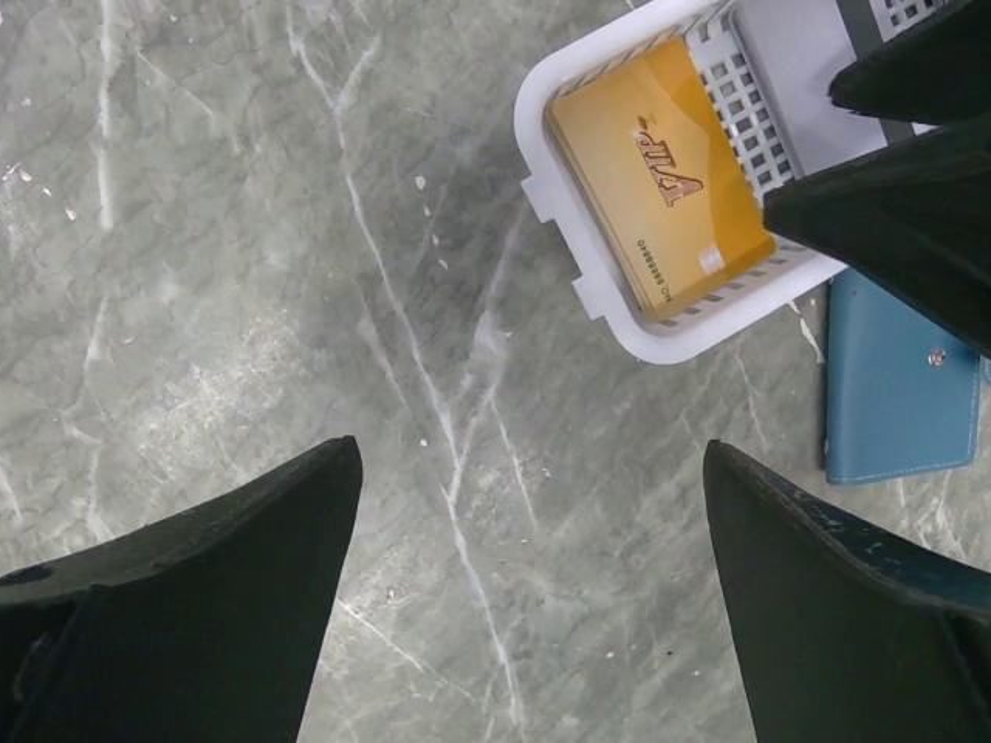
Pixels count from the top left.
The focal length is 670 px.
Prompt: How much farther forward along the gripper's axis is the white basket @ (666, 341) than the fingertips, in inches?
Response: 2.8 inches

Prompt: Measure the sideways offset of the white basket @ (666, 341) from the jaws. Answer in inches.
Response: 1.7 inches to the right

